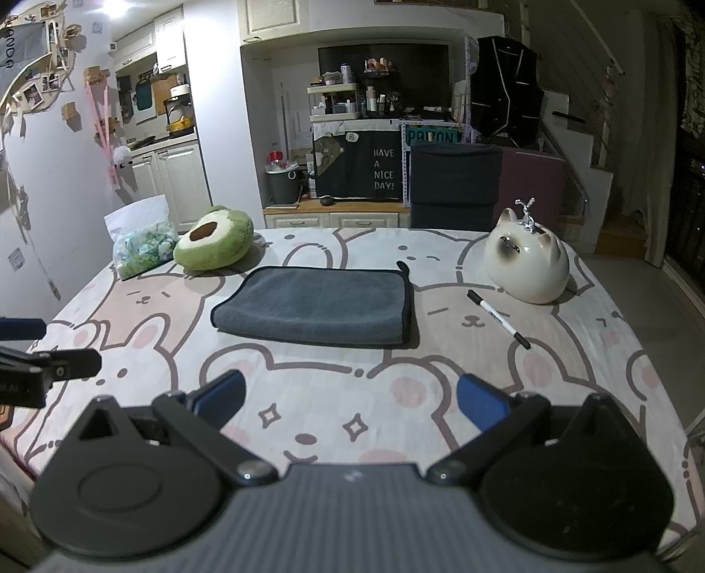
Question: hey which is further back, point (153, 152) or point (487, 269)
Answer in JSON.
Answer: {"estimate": "point (153, 152)"}

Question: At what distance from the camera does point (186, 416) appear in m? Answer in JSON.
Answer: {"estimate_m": 0.07}

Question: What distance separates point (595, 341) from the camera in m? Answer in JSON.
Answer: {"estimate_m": 0.41}

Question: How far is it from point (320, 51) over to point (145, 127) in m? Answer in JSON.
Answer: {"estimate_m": 1.84}

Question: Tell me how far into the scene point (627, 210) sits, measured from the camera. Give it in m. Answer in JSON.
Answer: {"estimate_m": 2.14}

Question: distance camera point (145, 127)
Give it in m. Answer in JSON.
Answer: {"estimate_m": 2.38}

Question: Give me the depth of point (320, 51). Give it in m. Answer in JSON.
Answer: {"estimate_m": 1.92}

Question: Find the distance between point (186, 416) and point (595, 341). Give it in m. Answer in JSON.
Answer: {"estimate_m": 0.54}

